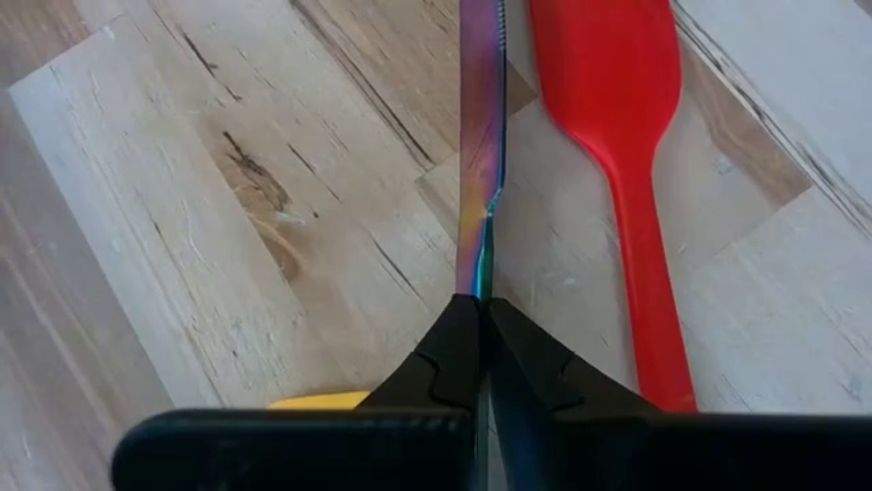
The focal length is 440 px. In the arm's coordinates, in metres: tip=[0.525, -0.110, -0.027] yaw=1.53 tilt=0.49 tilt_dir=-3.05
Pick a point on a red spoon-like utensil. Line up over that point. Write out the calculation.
Red spoon-like utensil: at (615, 82)
Where the gripper would land: (479, 325)
Offset right in the picture ≈ 0.036 m
Offset up in the picture ≈ 0.061 m
Picture right, in the arm's axes = (cos(yaw), sin(yaw)) = (cos(1.53), sin(1.53)) = (0.041, 0.999)
Picture up, in the arm's axes = (-sin(yaw), cos(yaw)) = (-0.999, 0.041)
Move = offset right × picture right + offset up × picture up = 0.036 × (0.041, 0.999) + 0.061 × (-0.999, 0.041) = (-0.059, 0.038) m
New position = tip + move = (0.525, -0.110) + (-0.059, 0.038) = (0.466, -0.072) m
Distance to move = √((-0.059)² + 0.038²) = 0.070 m
Already lined up (within 0.02 m)? 0.070 ≥ 0.02, so no
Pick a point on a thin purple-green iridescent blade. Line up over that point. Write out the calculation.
Thin purple-green iridescent blade: at (480, 150)
Where the gripper would land: (479, 325)
Offset right in the picture ≈ 0.001 m
Offset up in the picture ≈ 0.043 m
Picture right, in the arm's axes = (cos(yaw), sin(yaw)) = (cos(1.53), sin(1.53)) = (0.041, 0.999)
Picture up, in the arm's axes = (-sin(yaw), cos(yaw)) = (-0.999, 0.041)
Move = offset right × picture right + offset up × picture up = 0.001 × (0.041, 0.999) + 0.043 × (-0.999, 0.041) = (-0.043, 0.003) m
New position = tip + move = (0.525, -0.110) + (-0.043, 0.003) = (0.482, -0.107) m
Distance to move = √((-0.043)² + 0.003²) = 0.043 m
Already lined up (within 0.02 m)? 0.043 ≥ 0.02, so no
